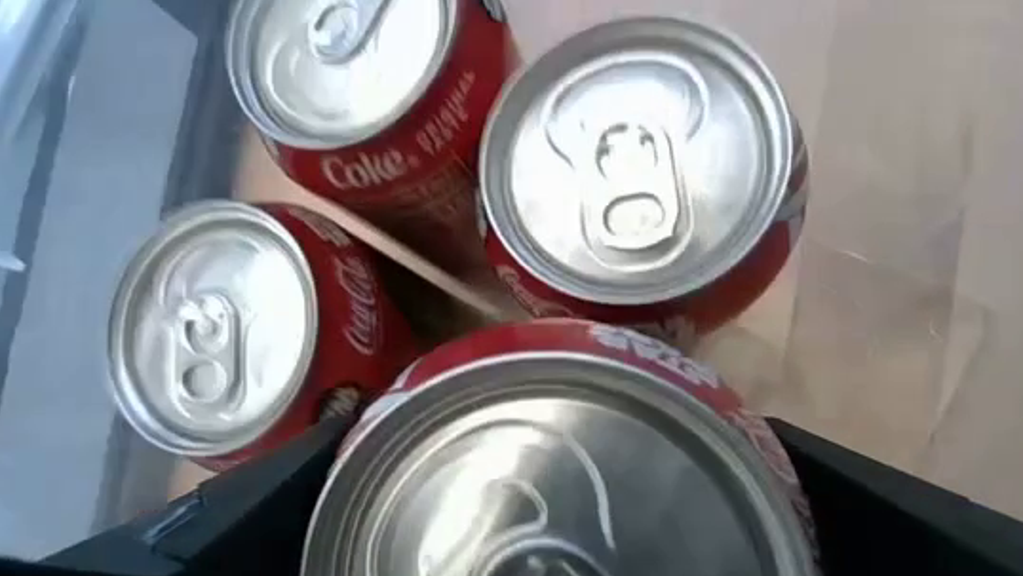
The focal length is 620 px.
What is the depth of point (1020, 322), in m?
0.200
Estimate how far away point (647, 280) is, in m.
0.113
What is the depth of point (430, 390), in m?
0.080
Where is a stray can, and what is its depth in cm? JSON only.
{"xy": [263, 341], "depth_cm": 13.2}
